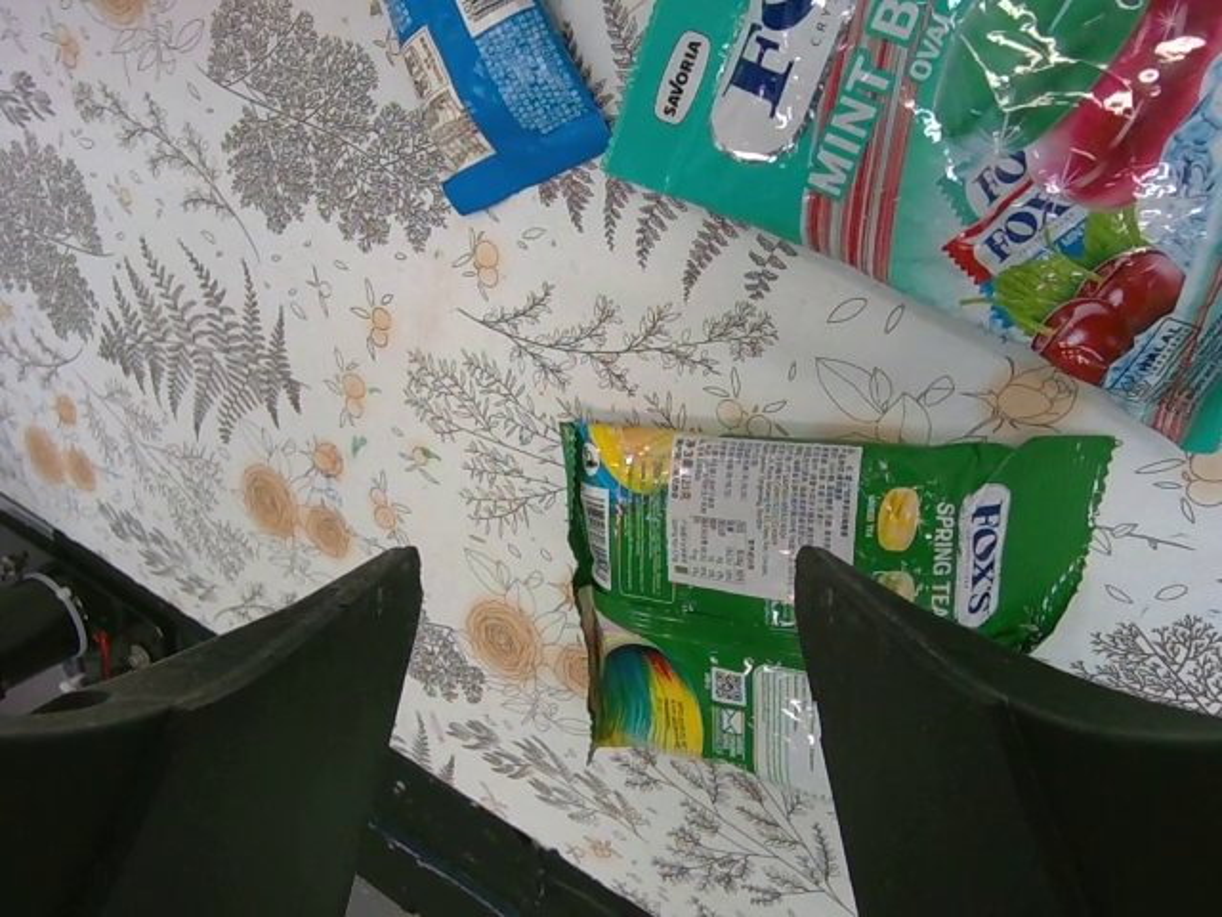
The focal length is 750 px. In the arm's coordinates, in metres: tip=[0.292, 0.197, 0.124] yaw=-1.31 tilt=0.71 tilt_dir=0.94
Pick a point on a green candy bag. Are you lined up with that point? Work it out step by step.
Green candy bag: pixel (690, 526)
Where the gripper would land if lowered vertically: (761, 434)
Error right in the image ≈ -0.018 m
Error up in the image ≈ -0.030 m
Image right, in the arm's axes = (cos(yaw), sin(yaw)) = (cos(-1.31), sin(-1.31)) = (0.258, -0.966)
Image up, in the arm's axes = (-sin(yaw), cos(yaw)) = (0.966, 0.258)
Move = error right × image right + error up × image up = -0.018 × (0.258, -0.966) + (-0.030) × (0.966, 0.258) = (-0.034, 0.010) m
New position = tip + move = (0.292, 0.197) + (-0.034, 0.010) = (0.258, 0.207) m
Length of the move = √((-0.034)² + 0.010²) = 0.035 m
Lined up (within 0.02 m)? 0.035 ≥ 0.02, so no
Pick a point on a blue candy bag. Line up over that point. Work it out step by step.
Blue candy bag: pixel (510, 113)
Where the gripper would land if lowered vertically: (761, 434)
Error right in the image ≈ -0.084 m
Error up in the image ≈ 0.094 m
Image right, in the arm's axes = (cos(yaw), sin(yaw)) = (cos(-1.31), sin(-1.31)) = (0.258, -0.966)
Image up, in the arm's axes = (-sin(yaw), cos(yaw)) = (0.966, 0.258)
Move = error right × image right + error up × image up = -0.084 × (0.258, -0.966) + 0.094 × (0.966, 0.258) = (0.069, 0.105) m
New position = tip + move = (0.292, 0.197) + (0.069, 0.105) = (0.361, 0.302) m
Length of the move = √(0.069² + 0.105²) = 0.126 m
Already lined up (within 0.02 m)? 0.126 ≥ 0.02, so no
